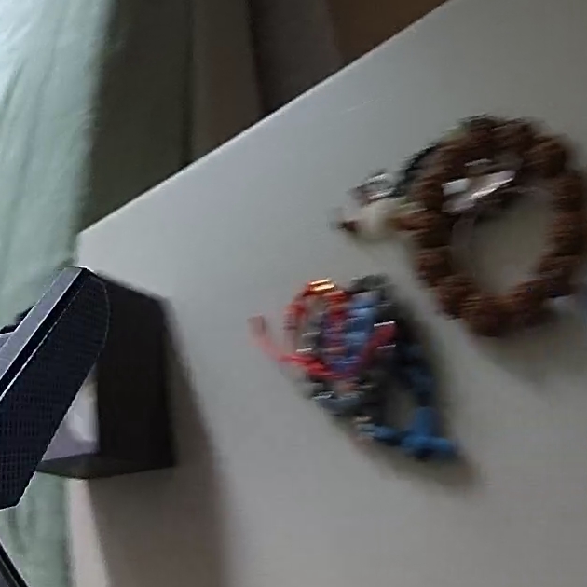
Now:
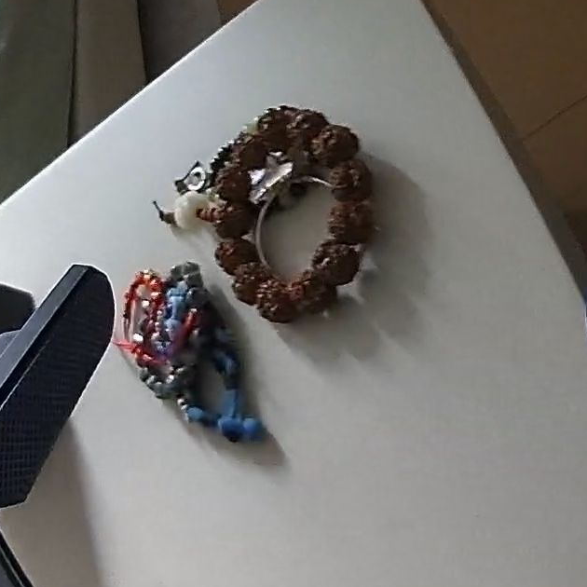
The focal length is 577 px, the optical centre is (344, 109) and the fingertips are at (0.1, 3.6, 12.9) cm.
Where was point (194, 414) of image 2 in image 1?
[379, 432]
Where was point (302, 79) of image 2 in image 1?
[500, 88]
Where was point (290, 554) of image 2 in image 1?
[475, 578]
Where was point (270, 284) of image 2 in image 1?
[480, 296]
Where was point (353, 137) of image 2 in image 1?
[566, 148]
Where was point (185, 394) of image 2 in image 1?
[370, 411]
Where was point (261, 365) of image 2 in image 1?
[457, 382]
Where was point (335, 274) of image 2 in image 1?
[553, 287]
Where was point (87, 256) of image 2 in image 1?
[229, 262]
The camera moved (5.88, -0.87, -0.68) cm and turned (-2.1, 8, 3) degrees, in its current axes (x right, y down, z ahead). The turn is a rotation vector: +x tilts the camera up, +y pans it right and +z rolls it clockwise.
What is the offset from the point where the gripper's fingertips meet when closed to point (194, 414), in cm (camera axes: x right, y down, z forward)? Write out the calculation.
Match in image 1: (379, 432)
Lens distortion: too large to triangulate
Depth ~ 22.6 cm
Right of the camera ~ -6.7 cm
Down from the camera ~ 13.7 cm
Offset = (right, down, depth) - fingertips = (-6.7, 13.7, 22.6) - (0.1, 3.6, 12.9) = (-6.8, 10.1, 9.7) cm
Between the fingers? no
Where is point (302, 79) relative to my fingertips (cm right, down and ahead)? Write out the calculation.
Match in image 1: (500, 88)
Lens distortion: small
With the camera's turn undone = (500, 88) rotated by (2.1, -8, -3) degrees = (415, 62)
Parallax in x = 415 - 302 = 113 px
Pixels from centre = 415 - 344 = 71 px
Depth = (focal length * move right - pixels from centre * move ahead) / parallax = (577 * 5.88 - 71 * (-0.68)) / 113 = (3392.76 - (-48.28)) / 113 = 3441.04 / 113 = 30.5 cm
Right of the camera = (x - centre x) * depth / focal length = (302 - 344) * 30.5 / 577 = -2.2 cm
Down from the camera = (y - centre y) * depth / focal length = (79 - 109) * 30.5 / 577 = -1.6 cm
Offset = (right, down, depth) - fingertips = (-2.2, -1.6, 30.5) - (0.1, 3.6, 12.9) = (-2.3, -5.2, 17.6) cm
Between the fingers? no
